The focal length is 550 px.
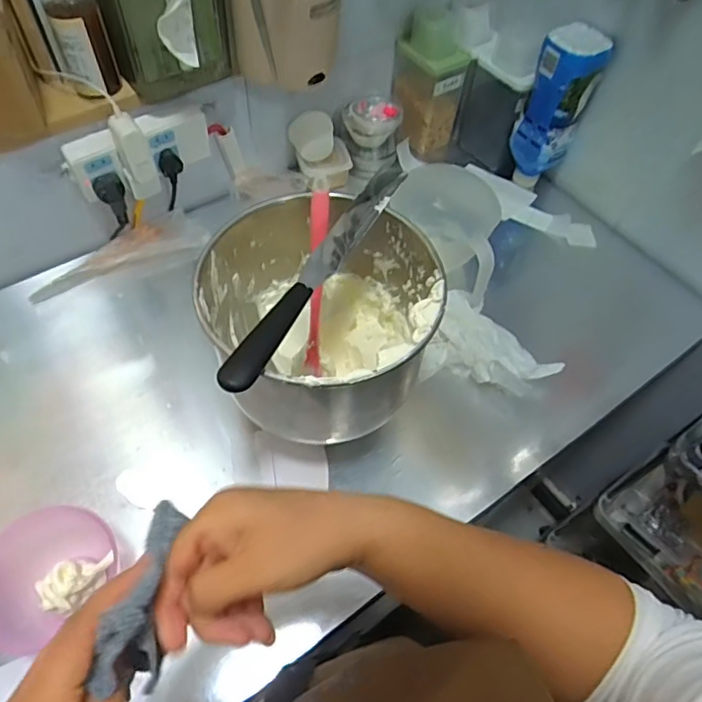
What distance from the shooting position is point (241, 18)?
0.65 metres

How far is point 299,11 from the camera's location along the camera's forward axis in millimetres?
628

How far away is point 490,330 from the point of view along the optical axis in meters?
0.74

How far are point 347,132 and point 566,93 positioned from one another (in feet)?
1.11

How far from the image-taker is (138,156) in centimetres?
65.3

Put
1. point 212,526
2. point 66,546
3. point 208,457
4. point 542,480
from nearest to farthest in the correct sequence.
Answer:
point 212,526, point 66,546, point 208,457, point 542,480

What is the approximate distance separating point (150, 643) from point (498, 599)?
19.5 cm

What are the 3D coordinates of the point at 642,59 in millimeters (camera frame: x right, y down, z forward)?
(417, -417, 790)

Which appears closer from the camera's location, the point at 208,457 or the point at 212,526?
the point at 212,526

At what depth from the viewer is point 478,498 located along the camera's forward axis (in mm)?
1518

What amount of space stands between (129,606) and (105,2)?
615 mm

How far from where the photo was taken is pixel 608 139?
2.924ft

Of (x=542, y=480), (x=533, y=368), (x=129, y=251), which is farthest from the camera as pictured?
(x=542, y=480)

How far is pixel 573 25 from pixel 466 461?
101.6cm

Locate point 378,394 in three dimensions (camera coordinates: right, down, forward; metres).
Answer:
(0.029, 0.047, 0.599)

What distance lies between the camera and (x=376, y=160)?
36.88 inches

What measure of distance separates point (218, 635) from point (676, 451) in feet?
2.19

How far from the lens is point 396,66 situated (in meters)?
0.93

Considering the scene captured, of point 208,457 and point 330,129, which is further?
point 330,129

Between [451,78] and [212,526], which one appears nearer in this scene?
[212,526]

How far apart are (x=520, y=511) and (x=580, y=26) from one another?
1.13m

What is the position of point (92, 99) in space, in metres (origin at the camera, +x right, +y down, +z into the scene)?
(-0.308, -0.299, 0.657)

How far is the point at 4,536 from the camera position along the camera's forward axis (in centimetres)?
51.4
